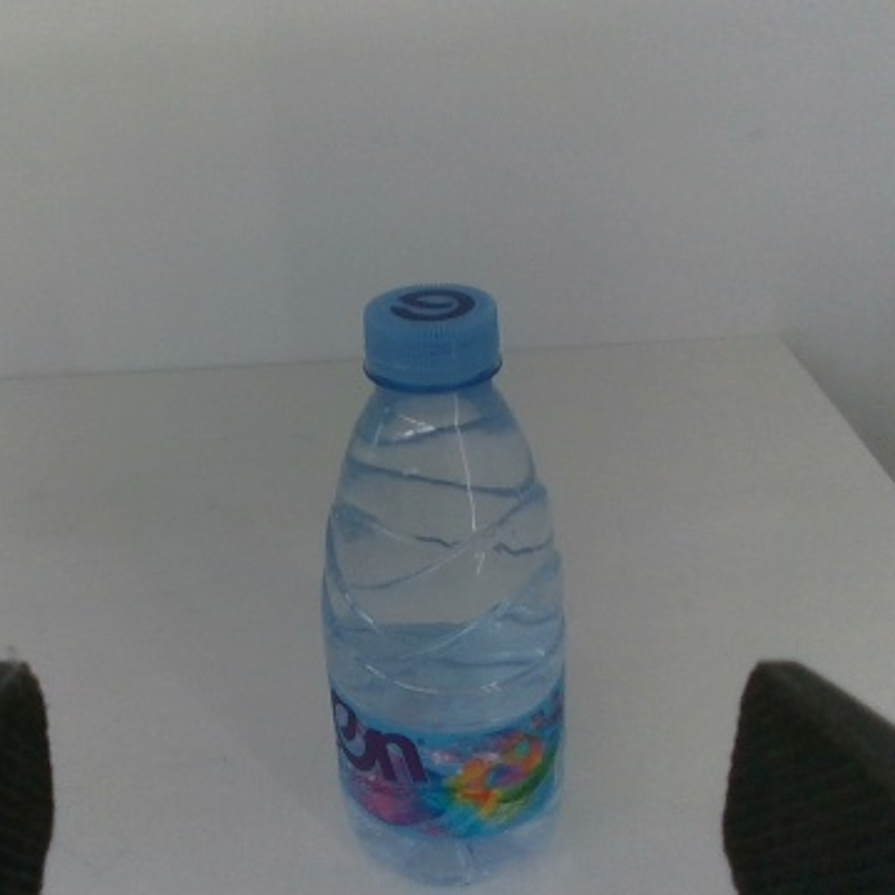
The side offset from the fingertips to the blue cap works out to 0.6 inches to the right.
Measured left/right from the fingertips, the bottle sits 0.8 inches to the right.
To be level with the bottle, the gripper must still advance 5.5 inches.
